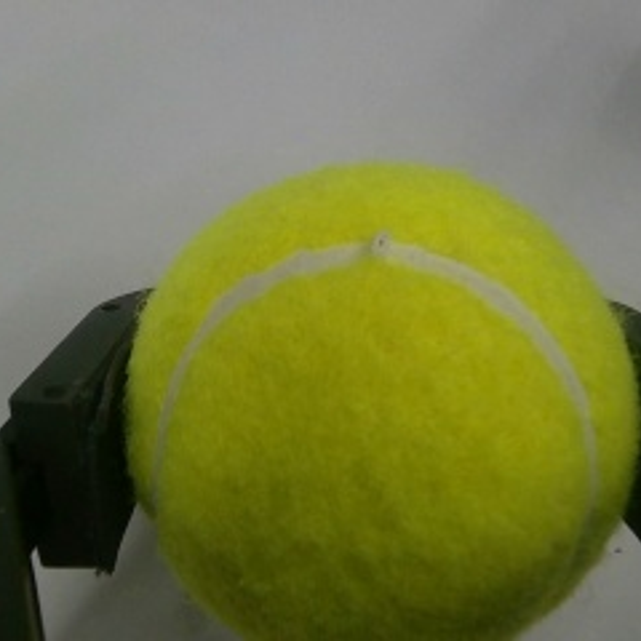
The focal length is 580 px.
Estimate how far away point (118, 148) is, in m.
0.157
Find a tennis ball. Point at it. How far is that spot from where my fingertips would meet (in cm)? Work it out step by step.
Where the fingertips would meet: pixel (349, 353), depth ~ 11.2 cm
Tennis ball: pixel (385, 401), depth ~ 6.0 cm
Ahead = object depth - fingertip depth = 6.0 - 11.2 = -5.2 cm
Right of the fingertips ~ -0.1 cm
Down from the fingertips ~ 0.2 cm
Distance = sqrt(ahead**2 + right**2 + down**2) = sqrt((-5.2)**2 + (-0.1)**2 + 0.2**2) = 5.2 cm
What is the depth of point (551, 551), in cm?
6.3
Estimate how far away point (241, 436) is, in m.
0.063
